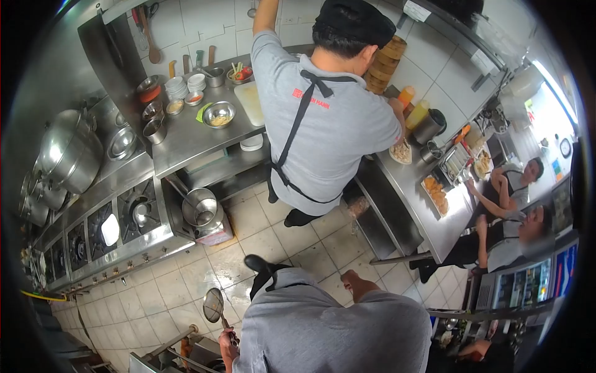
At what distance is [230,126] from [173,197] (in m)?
0.513

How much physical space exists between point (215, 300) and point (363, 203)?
1.257 m

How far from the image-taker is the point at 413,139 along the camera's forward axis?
98.3 centimetres

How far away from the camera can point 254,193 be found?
1628mm

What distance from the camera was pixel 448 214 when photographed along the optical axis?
31.73 inches

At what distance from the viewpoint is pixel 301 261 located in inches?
58.29

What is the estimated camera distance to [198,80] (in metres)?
0.904

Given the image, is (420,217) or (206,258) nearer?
(420,217)

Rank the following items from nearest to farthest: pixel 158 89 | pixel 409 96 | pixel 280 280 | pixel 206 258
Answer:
1. pixel 280 280
2. pixel 158 89
3. pixel 409 96
4. pixel 206 258

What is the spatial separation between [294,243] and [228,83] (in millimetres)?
1289

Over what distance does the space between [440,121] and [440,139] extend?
159 mm

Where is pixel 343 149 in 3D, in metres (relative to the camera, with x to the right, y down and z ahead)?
(0.129, -0.094, 0.490)

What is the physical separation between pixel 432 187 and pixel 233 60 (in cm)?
140.0

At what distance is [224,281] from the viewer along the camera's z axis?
52.19 inches

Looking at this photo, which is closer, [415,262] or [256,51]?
[256,51]

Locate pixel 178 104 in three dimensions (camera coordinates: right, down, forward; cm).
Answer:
(-67.7, -47.6, 90.0)

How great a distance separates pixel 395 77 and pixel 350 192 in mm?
937

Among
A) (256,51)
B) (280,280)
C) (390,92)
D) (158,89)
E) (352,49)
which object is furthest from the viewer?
(390,92)

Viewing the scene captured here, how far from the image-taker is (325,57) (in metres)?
0.375

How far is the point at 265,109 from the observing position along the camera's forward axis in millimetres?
496

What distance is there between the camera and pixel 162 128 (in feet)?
2.605

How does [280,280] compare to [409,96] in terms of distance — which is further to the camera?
[409,96]

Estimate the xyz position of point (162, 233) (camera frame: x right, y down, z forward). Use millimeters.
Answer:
(-638, 234, 742)
